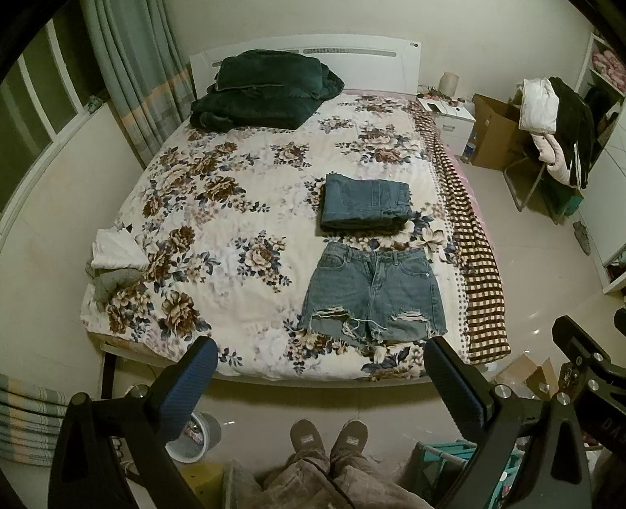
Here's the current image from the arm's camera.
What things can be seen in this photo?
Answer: A bed with a patterned sheet, folded clothes, denim shorts, a dark green blanket, curtains, a bedside cabinet, a cardboard box, a chair with clothes on it, a bucket and black robot arms are in view.
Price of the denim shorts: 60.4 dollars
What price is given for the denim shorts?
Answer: 60.4 dollars
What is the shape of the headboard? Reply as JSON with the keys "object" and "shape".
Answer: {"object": "headboard", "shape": "rectangular"}
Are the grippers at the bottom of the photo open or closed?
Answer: The black grippers look open.
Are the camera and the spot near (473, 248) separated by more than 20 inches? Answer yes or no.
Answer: Yes.
